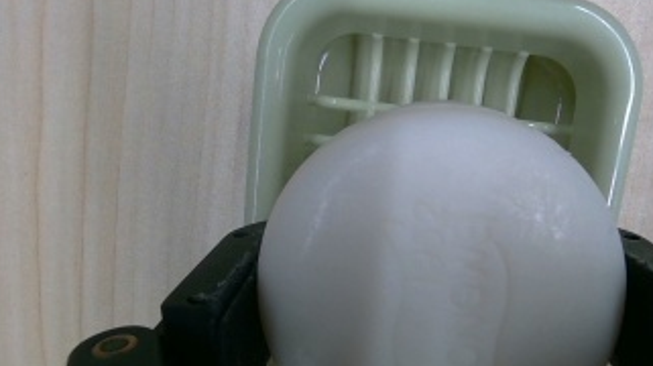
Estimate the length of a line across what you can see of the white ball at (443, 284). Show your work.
Actual span ≈ 6.2 cm
Edge pixels: (259, 284), (623, 284)
Apparent span = 623 − 259 = 364 px
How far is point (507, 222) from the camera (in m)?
0.07
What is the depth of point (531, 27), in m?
0.09
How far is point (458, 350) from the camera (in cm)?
7.0
